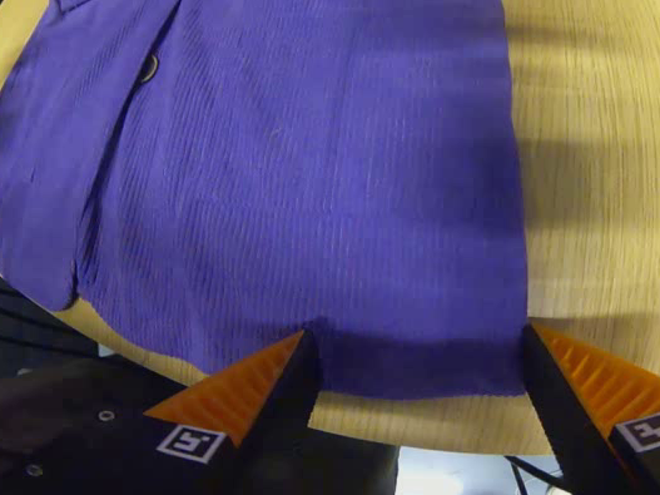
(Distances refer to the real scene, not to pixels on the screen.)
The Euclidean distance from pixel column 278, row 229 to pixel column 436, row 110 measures 0.08 m.
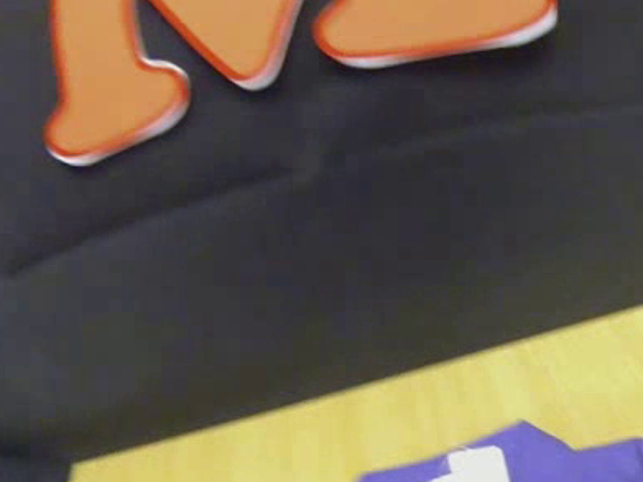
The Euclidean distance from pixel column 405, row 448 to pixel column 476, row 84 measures 0.38 m.
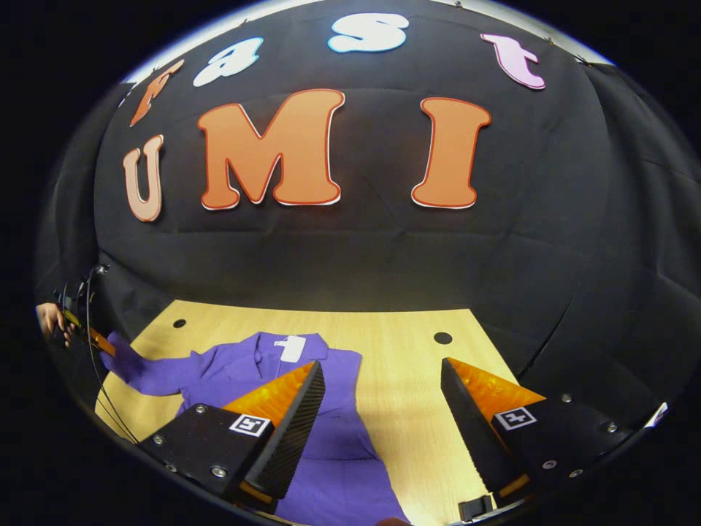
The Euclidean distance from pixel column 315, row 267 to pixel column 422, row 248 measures 0.28 m.
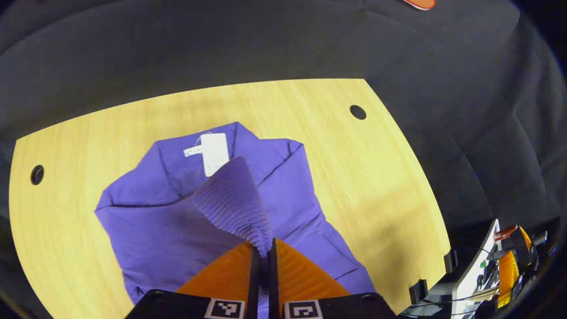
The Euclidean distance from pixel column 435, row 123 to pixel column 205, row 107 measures 0.69 m.
